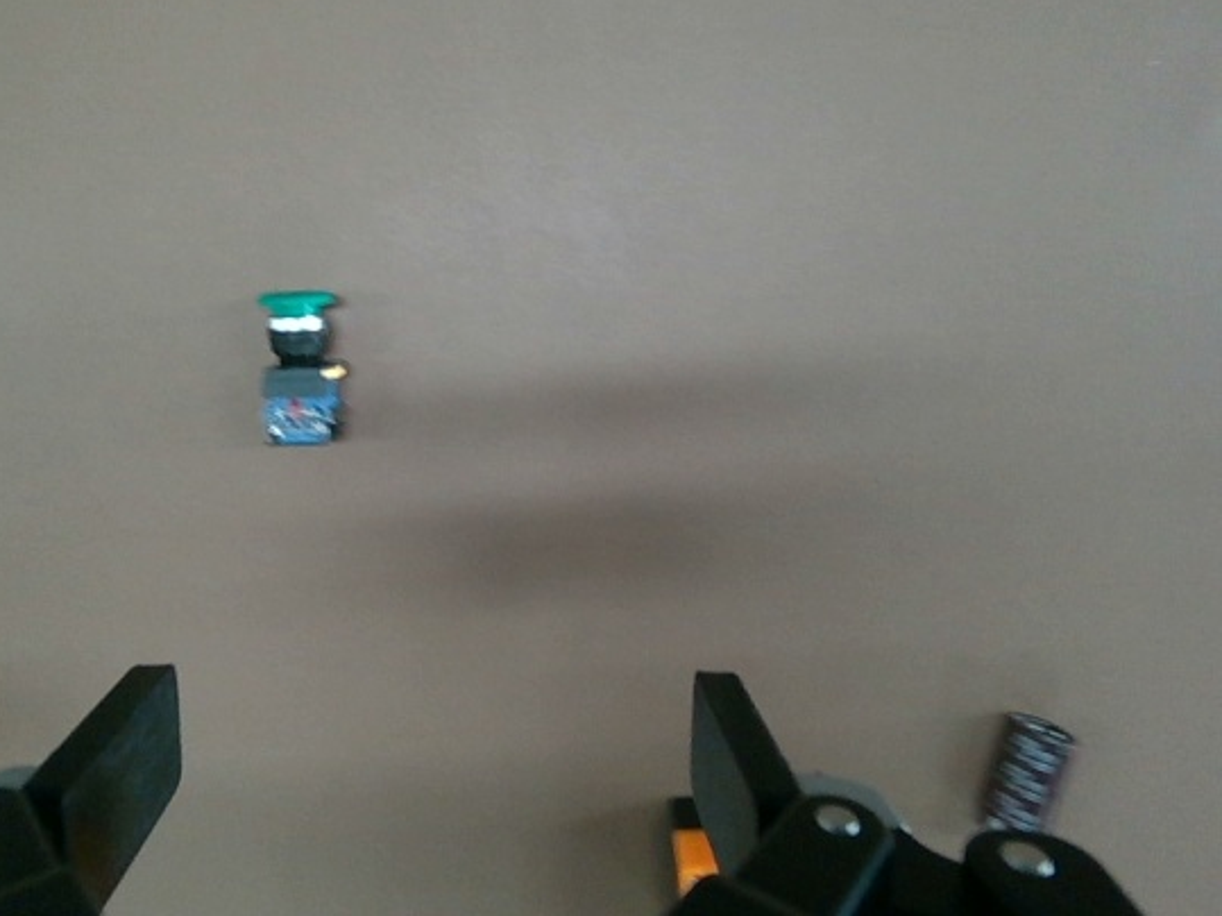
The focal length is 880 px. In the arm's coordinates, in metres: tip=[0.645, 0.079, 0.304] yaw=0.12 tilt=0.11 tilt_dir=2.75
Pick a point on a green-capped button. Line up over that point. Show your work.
Green-capped button: pixel (298, 361)
Going straight down, the gripper lands at: (530, 451)
Error right in the picture ≈ -0.117 m
Error up in the picture ≈ 0.049 m
Picture right, in the arm's axes = (cos(yaw), sin(yaw)) = (cos(0.12), sin(0.12)) = (0.993, 0.120)
Picture up, in the arm's axes = (-sin(yaw), cos(yaw)) = (-0.120, 0.993)
Move = error right * picture right + error up * picture up = -0.117 * (0.993, 0.120) + 0.049 * (-0.120, 0.993) = (-0.122, 0.035) m
Goal = tip + move = (0.645, 0.079) + (-0.122, 0.035) = (0.523, 0.114) m
Length of the move = sqrt((-0.122)^2 + 0.035^2) = 0.127 m
Lined up to begin with (within 0.02 m)? 0.127 >= 0.02, so no
